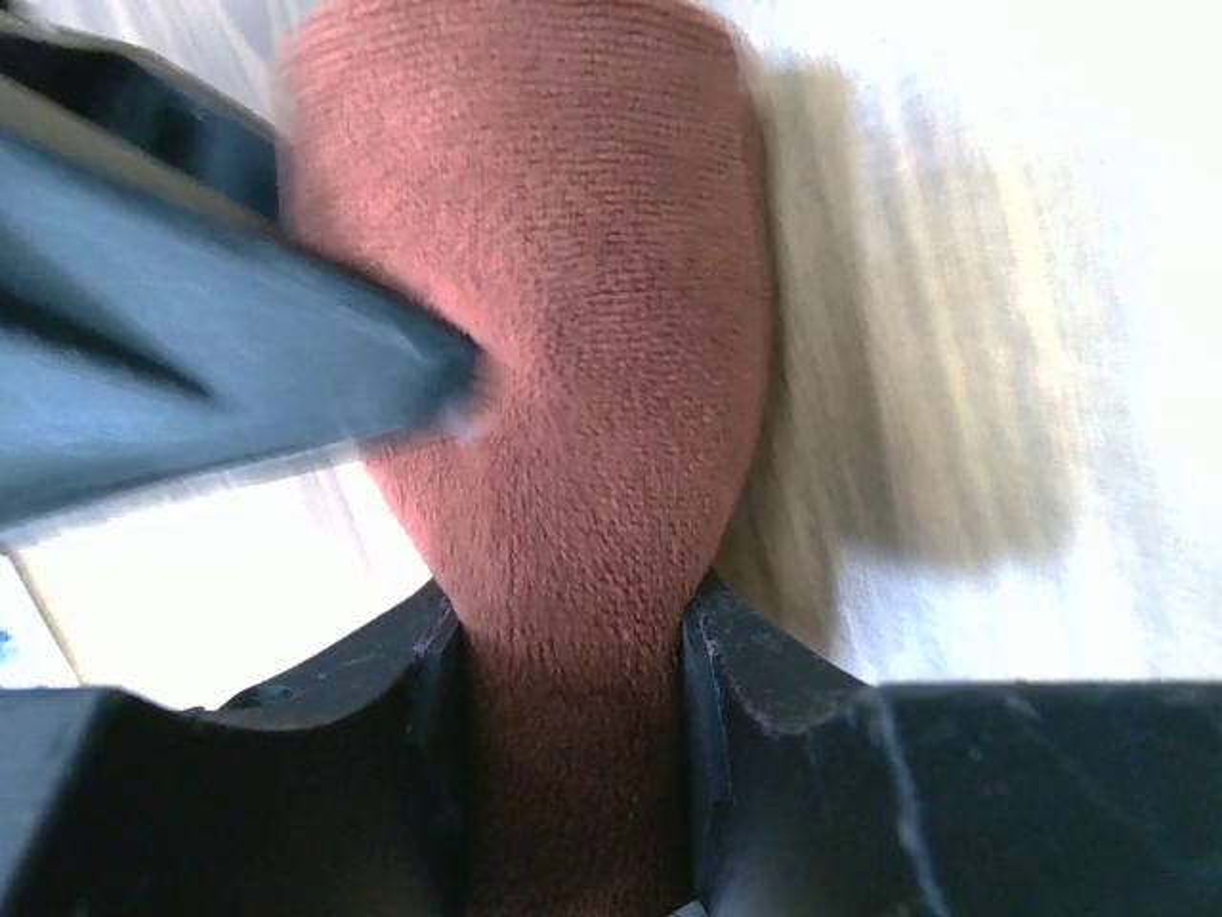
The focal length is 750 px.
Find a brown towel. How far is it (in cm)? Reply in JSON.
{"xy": [531, 163], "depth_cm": 9.8}
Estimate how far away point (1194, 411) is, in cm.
11.7
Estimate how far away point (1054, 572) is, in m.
0.14
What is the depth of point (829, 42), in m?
0.12
